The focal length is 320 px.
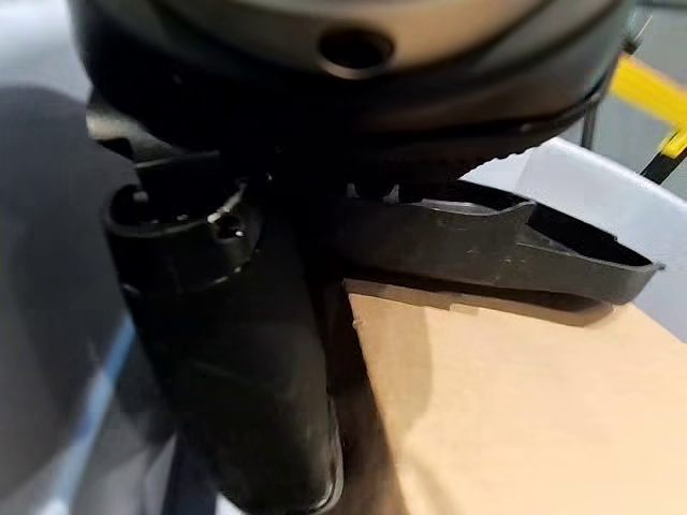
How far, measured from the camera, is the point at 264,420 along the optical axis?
7.9cm

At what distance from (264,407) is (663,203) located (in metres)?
0.37

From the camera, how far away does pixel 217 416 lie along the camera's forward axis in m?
0.08

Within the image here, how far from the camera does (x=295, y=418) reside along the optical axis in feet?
0.27

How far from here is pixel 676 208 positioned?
0.27 m

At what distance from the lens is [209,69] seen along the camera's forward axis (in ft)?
0.16

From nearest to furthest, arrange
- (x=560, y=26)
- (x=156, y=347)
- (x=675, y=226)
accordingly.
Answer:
1. (x=560, y=26)
2. (x=156, y=347)
3. (x=675, y=226)

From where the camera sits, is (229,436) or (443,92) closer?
(443,92)

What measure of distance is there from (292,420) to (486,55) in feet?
0.27

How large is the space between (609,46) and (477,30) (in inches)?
0.91

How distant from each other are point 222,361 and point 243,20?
6.0 cm

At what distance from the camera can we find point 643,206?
291 millimetres

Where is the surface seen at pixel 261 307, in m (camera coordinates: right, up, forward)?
(-0.017, -0.008, 0.067)

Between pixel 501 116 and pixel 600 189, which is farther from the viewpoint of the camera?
pixel 600 189

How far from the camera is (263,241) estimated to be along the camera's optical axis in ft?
0.21

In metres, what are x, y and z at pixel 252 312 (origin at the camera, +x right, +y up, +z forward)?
(-0.019, -0.009, 0.067)

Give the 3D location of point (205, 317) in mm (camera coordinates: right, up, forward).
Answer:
(-27, -10, 64)

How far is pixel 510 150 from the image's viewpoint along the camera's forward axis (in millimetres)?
62

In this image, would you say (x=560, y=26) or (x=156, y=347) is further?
(x=156, y=347)

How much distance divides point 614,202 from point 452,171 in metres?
0.34

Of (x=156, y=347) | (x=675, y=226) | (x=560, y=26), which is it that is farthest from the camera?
(x=675, y=226)

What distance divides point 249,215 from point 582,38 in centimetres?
5.9

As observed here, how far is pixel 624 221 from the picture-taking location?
29.9 cm
